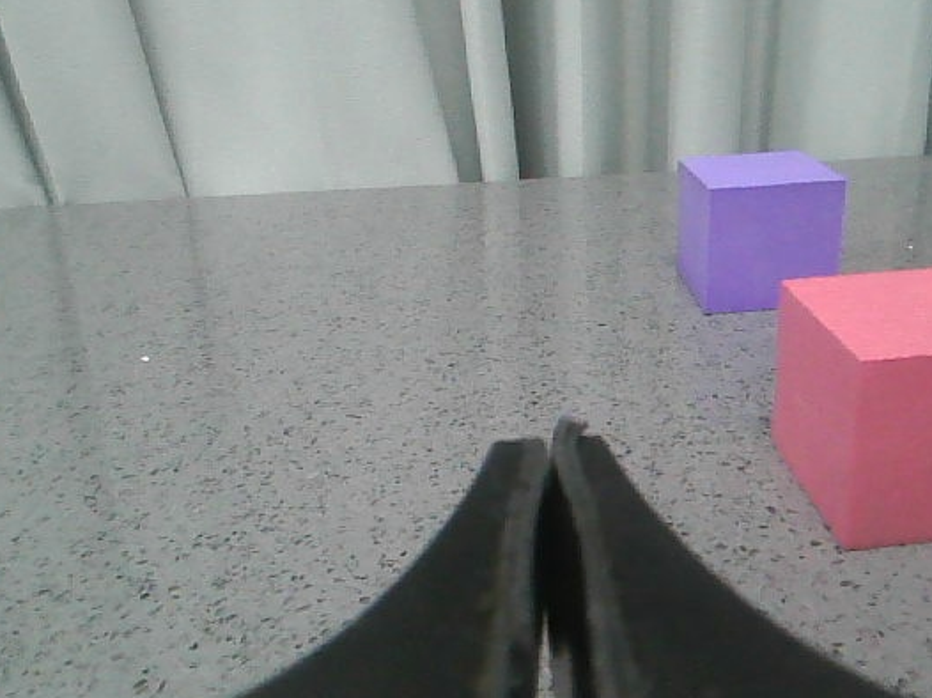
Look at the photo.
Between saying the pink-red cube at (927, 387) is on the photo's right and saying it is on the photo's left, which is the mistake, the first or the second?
The second
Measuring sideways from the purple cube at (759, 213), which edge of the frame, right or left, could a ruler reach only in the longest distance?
Left
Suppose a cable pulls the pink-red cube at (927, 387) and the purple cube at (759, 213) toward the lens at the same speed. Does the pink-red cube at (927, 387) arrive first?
Yes
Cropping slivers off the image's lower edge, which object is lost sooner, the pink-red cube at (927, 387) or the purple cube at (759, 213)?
The pink-red cube
